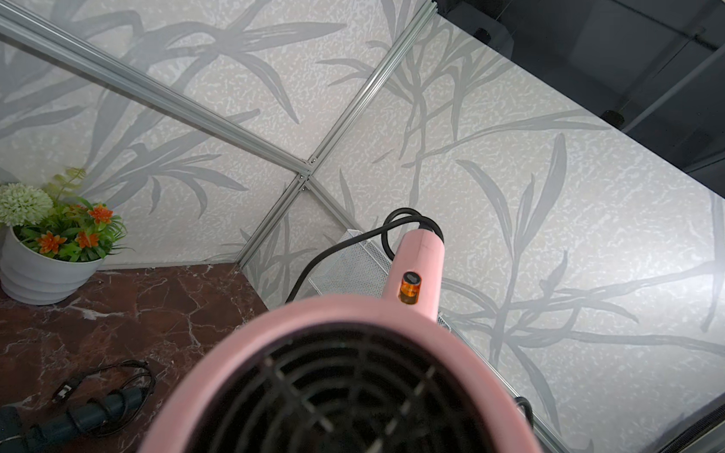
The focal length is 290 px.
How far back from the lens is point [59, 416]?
14 inches

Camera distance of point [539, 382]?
27 inches

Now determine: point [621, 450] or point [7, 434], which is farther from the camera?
point [621, 450]

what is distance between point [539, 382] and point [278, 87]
35 inches

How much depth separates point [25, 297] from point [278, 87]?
9 inches

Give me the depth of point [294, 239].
37 inches

